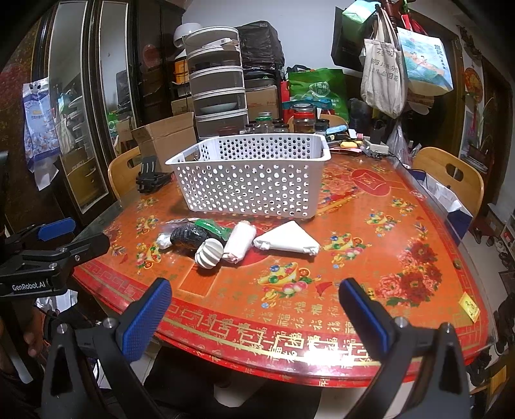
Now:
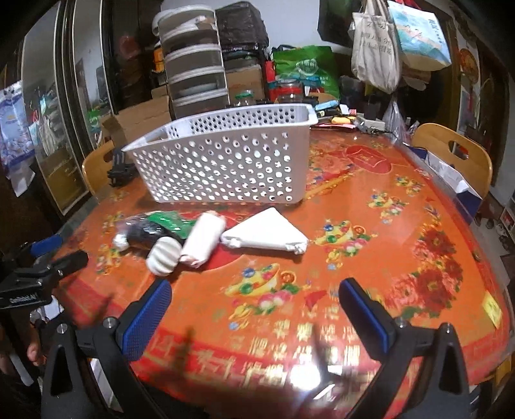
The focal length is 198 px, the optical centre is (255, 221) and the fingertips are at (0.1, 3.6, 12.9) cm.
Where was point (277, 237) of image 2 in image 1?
[297, 243]
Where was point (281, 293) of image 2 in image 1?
[299, 283]
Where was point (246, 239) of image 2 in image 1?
[273, 243]
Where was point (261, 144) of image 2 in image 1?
[287, 172]
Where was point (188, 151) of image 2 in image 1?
[228, 172]
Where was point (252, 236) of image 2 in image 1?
[277, 241]
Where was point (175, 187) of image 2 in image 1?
[211, 199]
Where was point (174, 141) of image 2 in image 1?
[218, 163]
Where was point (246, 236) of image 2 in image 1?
[273, 241]
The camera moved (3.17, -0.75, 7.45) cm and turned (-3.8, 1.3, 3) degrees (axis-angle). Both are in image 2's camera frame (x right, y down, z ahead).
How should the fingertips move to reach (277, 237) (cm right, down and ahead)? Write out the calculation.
Same point in image 1: (297, 243)
Lens distortion: small
With the camera's turn undone = (297, 243) rotated by (3.8, -1.3, -3) degrees = (293, 228)
Parallax in x = 293 - 277 = 16 px
Pixels from centre = 293 - 255 = 38 px
Depth = (focal length * move right - pixels from centre * move ahead) / parallax = (198 * 3.17 - 38 * 7.45) / 16 = (627.66 - 283.1) / 16 = 344.56 / 16 = 21.5 cm
Right of the camera = (x - centre x) * depth / focal length = (277 - 255) * 21.5 / 198 = 2.4 cm
Down from the camera = (y - centre y) * depth / focal length = (237 - 221) * 21.5 / 198 = 1.7 cm
Offset = (right, down, depth) - fingertips = (2.4, 1.7, 21.5) - (0.1, 3.6, 12.9) = (2.3, -1.9, 8.6) cm
Between the fingers? no
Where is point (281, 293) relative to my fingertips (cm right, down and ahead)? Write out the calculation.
Same point in image 1: (299, 283)
Lens distortion: small
With the camera's turn undone = (299, 283) rotated by (3.8, -1.3, -3) degrees = (296, 266)
Parallax in y = 266 - 293 = -27 px
Pixels from centre = 266 - 221 = 45 px
Depth = (focal length * move down - pixels from centre * move ahead) / parallax = (198 * (-0.75) - 45 * 7.45) / (-27) = (-148.5 - 335.25) / (-27) = -483.75 / (-27) = 17.9 cm
Right of the camera: about 2.5 cm
Down from the camera: about 6.9 cm
Offset = (right, down, depth) - fingertips = (2.5, 6.9, 17.9) - (0.1, 3.6, 12.9) = (2.4, 3.3, 5.0) cm
Between the fingers? no
